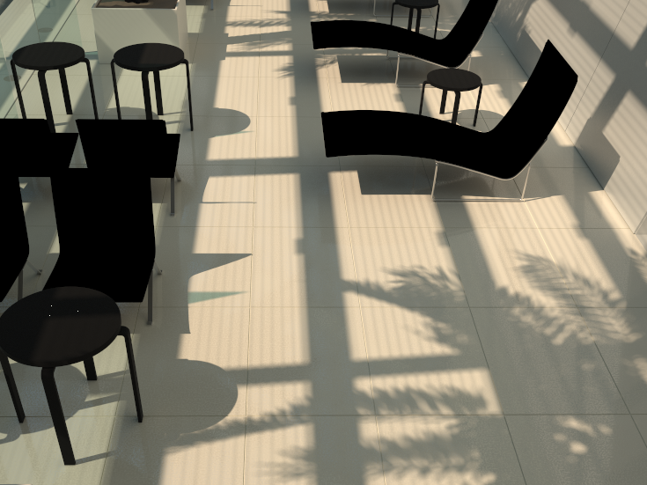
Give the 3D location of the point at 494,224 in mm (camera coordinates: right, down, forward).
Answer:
(1485, -150, 6831)

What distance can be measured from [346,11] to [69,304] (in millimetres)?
8444

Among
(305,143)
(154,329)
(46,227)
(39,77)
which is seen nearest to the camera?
(154,329)

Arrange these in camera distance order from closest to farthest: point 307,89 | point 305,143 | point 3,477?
point 3,477, point 305,143, point 307,89

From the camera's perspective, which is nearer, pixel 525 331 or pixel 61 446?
pixel 61 446

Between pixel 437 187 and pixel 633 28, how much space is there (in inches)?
92.4

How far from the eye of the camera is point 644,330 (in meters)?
5.63

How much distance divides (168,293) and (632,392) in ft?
11.0

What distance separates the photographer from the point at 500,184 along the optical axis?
745cm

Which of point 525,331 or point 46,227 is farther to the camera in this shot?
point 46,227

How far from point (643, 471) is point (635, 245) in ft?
8.59

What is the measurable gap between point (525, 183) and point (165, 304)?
3.44 m

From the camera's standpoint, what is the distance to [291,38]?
1069cm

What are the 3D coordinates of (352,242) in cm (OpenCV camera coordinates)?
(24, 1, 649)

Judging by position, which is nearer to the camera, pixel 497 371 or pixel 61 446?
pixel 61 446

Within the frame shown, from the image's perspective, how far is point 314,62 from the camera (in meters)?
9.98

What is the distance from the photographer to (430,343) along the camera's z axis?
541cm

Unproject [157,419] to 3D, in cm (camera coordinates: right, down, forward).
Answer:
(-104, 110, 467)

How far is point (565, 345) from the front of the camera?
17.9 feet

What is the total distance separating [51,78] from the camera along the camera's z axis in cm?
925

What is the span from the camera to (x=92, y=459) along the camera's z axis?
436 centimetres

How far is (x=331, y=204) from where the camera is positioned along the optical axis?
23.0 ft

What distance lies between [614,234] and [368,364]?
2832mm
